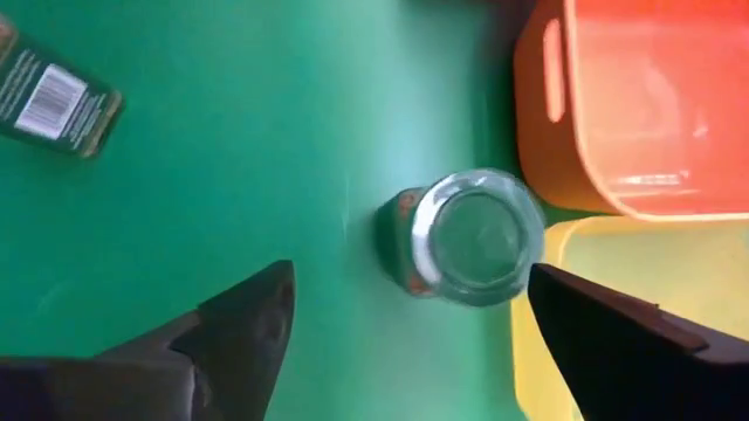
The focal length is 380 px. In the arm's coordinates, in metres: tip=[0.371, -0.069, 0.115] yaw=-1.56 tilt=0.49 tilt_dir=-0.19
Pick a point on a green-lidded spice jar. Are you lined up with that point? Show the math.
Green-lidded spice jar: pixel (461, 226)
Going straight down, the gripper lands at: (375, 269)
Error right in the picture: about 0.016 m
Error up in the picture: about 0.016 m
Picture right, in the arm's axes = (cos(yaw), sin(yaw)) = (cos(-1.56), sin(-1.56)) = (0.011, -1.000)
Picture up, in the arm's axes = (-sin(yaw), cos(yaw)) = (1.000, 0.011)
Move = error right * picture right + error up * picture up = 0.016 * (0.011, -1.000) + 0.016 * (1.000, 0.011) = (0.016, -0.016) m
Goal = tip + move = (0.371, -0.069) + (0.016, -0.016) = (0.387, -0.085) m
Length of the move = sqrt(0.016^2 + (-0.016)^2) = 0.023 m
Lined up (within 0.02 m)? 0.023 >= 0.02, so no
